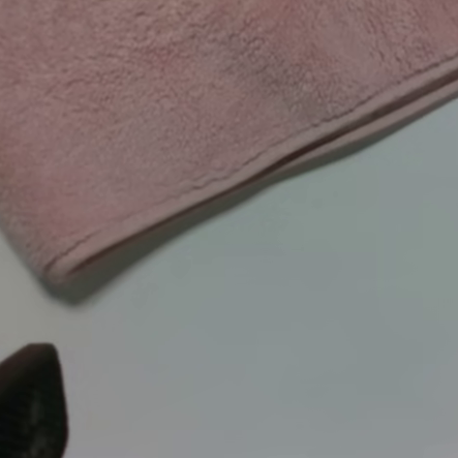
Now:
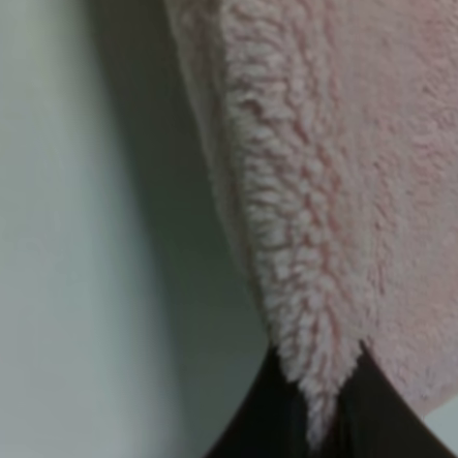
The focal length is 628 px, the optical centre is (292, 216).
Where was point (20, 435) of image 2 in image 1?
out of view
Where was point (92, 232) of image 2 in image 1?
out of view
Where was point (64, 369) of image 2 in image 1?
out of view
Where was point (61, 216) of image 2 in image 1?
out of view
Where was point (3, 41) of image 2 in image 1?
out of view
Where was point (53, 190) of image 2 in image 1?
out of view
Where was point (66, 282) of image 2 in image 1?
out of view
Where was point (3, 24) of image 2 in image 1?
out of view
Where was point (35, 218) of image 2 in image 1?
out of view
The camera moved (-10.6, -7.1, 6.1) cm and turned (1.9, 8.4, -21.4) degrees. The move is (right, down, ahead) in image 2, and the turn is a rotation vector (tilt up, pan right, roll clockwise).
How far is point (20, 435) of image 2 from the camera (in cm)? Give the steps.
In image 1: out of view, so can't triangulate
Estimated depth ~ 15.8 cm
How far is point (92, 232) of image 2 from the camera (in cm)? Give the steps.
In image 1: out of view, so can't triangulate
Estimated depth ~ 15.9 cm
